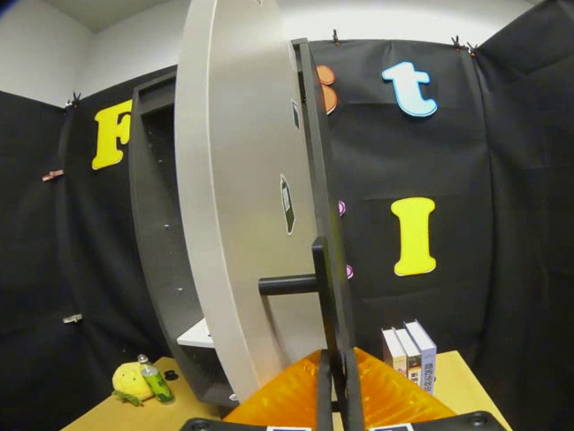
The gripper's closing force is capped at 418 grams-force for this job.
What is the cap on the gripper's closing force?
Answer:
418 grams-force
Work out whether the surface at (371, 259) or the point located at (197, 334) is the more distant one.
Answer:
surface at (371, 259)
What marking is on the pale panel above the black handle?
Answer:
It has a narrow, dark-edged label with pointed ends.
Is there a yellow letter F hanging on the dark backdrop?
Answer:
Yes, on the left.
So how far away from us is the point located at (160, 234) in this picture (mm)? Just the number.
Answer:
563
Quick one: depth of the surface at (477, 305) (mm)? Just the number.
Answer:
750
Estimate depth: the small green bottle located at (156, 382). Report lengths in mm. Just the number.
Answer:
613
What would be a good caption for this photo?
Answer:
A gripper's view of a tall pale door with a black handle, in front of a black backdrop with colourful letters.
